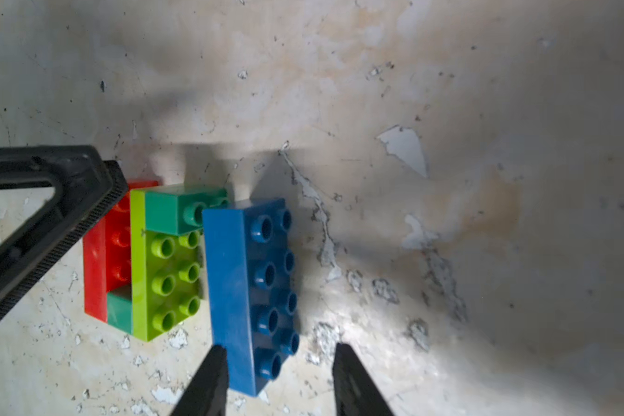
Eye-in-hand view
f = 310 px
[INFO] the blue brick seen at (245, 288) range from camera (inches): 4.2
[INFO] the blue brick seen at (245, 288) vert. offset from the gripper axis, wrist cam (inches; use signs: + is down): -0.4
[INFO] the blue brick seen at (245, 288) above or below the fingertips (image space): above
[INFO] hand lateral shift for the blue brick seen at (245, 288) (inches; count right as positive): -0.4
